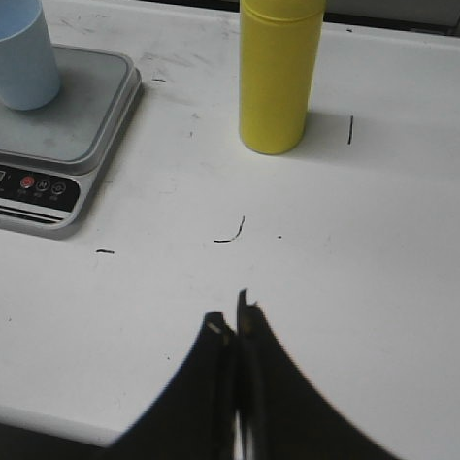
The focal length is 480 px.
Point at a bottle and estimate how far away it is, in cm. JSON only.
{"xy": [279, 23], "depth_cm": 33.6}
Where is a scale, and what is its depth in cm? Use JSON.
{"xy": [22, 171], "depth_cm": 42.2}
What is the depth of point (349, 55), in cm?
53.7
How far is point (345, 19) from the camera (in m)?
0.572
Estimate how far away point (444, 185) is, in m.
0.436
